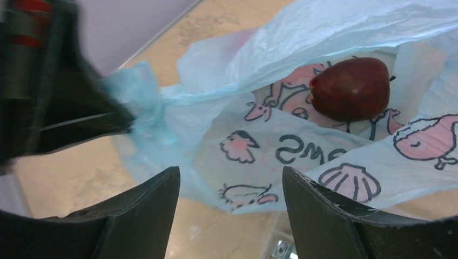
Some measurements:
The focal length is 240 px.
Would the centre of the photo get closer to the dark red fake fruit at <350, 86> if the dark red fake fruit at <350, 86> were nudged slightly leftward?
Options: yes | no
yes
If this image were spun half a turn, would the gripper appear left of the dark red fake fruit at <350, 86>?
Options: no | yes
no
